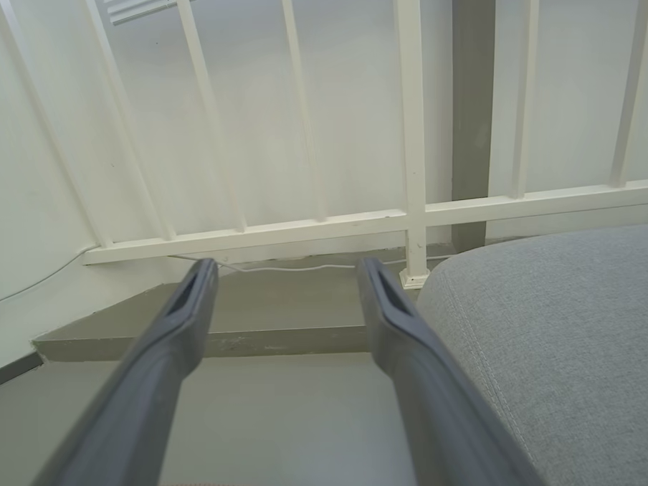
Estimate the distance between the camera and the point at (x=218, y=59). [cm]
~86.0 centimetres

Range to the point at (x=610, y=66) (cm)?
~79.4 centimetres

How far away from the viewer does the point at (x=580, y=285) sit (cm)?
~34.4 centimetres

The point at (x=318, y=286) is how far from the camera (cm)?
~88.8 centimetres

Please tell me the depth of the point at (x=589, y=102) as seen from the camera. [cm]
~83.0 centimetres

